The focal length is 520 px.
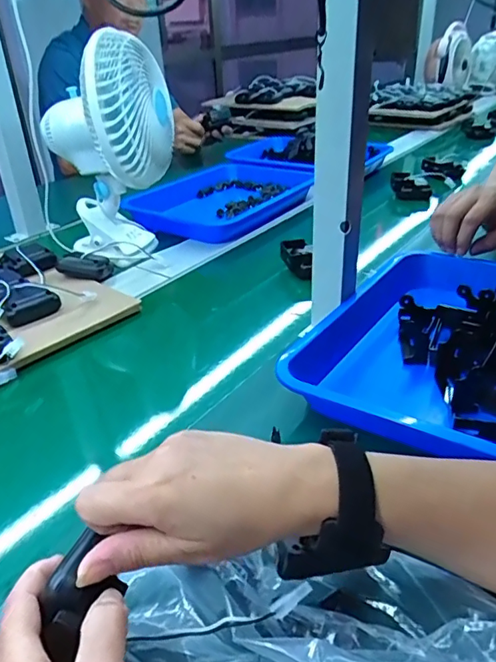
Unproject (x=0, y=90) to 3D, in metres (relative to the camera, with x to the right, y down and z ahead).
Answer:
(-0.409, -0.396, 0.859)

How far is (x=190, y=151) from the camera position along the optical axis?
1.385 m

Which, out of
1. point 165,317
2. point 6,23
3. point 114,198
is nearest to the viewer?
point 114,198

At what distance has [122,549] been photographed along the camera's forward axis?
0.274m

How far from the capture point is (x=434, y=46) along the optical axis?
2271 millimetres

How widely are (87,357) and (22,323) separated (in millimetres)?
340

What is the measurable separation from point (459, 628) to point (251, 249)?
0.716m

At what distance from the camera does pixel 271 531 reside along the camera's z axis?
280 millimetres

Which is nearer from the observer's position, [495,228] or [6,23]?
[495,228]

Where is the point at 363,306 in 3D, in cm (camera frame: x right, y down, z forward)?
(17.5, -3.8, 79.5)

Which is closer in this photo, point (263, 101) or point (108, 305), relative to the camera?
point (108, 305)

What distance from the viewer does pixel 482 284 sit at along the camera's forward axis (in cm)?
68.9

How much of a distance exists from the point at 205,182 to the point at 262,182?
0.424ft

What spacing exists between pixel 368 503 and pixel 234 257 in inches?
27.41

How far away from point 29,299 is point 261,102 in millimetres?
1190

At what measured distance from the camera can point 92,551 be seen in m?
0.272

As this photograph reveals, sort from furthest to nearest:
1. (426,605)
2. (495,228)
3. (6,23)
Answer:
(6,23) > (495,228) > (426,605)

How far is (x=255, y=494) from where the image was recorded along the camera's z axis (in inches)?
11.10

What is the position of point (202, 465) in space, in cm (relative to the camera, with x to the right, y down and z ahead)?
(-2.5, 7.3, 28.5)

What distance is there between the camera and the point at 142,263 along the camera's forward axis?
0.829 m

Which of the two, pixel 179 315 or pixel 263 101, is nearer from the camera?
pixel 179 315

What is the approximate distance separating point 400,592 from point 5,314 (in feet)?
1.785

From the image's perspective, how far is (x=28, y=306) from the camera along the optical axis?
0.663 meters
